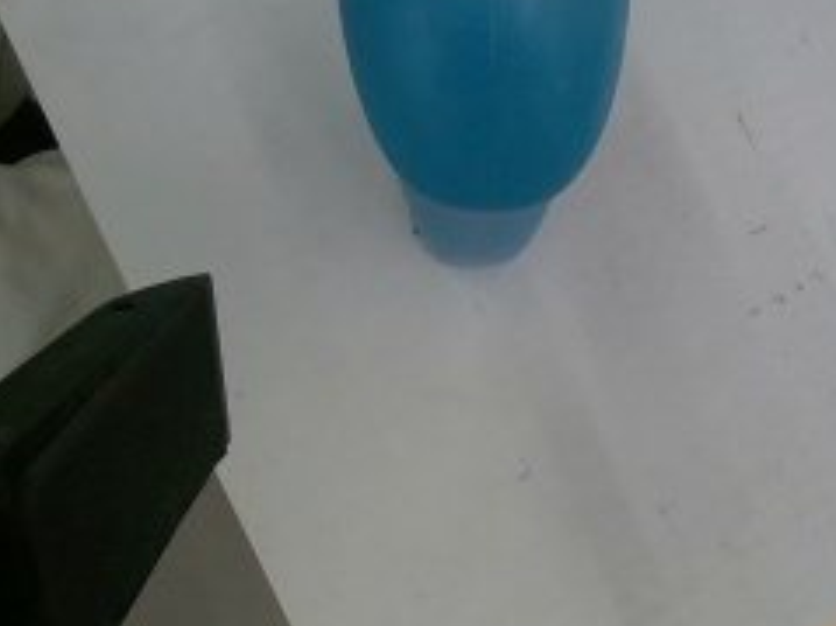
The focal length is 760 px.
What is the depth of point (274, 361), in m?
0.28
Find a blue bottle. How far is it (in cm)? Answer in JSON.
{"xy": [480, 8], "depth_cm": 12.0}
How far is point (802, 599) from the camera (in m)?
0.28
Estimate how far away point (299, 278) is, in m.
0.28
